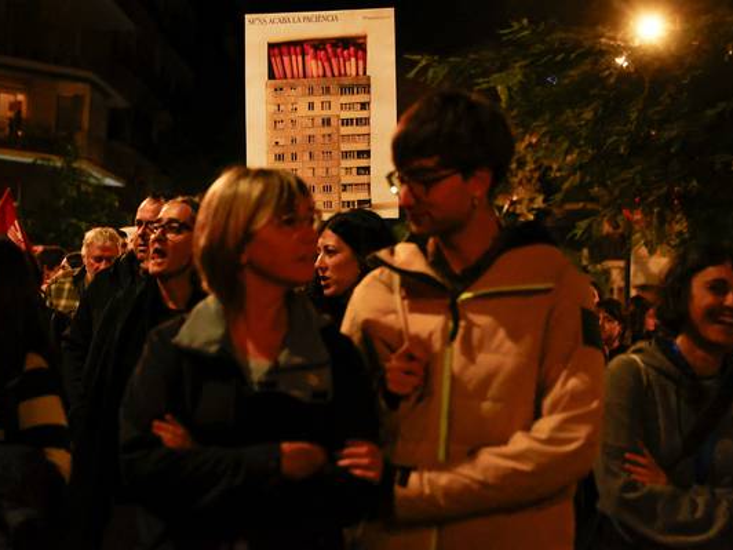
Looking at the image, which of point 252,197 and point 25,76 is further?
point 25,76

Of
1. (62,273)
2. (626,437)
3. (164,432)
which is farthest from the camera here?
(62,273)

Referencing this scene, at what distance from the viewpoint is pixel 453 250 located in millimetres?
3122

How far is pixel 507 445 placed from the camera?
9.40 feet

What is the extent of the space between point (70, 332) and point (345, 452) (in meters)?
3.59

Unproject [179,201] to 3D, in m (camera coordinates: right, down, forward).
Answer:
(-0.93, -0.37, 5.16)

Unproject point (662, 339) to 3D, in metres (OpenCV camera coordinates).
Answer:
(1.12, 0.25, 3.96)

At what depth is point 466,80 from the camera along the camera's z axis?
1232cm

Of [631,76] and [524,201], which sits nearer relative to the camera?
[631,76]

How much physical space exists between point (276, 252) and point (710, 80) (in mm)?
8239

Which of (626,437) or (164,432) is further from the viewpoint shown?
(626,437)

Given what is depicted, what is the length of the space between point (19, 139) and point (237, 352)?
40588 mm

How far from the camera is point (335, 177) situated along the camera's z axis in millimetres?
8270

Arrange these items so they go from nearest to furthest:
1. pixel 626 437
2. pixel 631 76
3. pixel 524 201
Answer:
1. pixel 626 437
2. pixel 631 76
3. pixel 524 201

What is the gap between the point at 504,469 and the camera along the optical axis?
9.29ft

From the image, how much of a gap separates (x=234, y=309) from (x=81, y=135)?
4266 centimetres

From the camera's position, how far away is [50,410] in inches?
147

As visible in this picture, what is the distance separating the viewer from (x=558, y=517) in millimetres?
2999

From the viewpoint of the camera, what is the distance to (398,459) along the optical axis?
9.80 feet

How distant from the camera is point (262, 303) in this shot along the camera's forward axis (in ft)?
9.62

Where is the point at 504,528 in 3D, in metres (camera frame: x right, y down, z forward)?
(0.39, 0.71, 2.92)

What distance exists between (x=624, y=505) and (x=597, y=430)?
2.77 feet

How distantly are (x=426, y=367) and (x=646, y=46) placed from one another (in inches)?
333
